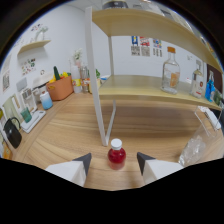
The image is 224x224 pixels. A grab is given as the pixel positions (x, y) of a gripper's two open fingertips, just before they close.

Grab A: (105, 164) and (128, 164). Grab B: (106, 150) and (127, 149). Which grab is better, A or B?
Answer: B

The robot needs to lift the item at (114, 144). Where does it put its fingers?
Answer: [[106, 152], [127, 151]]

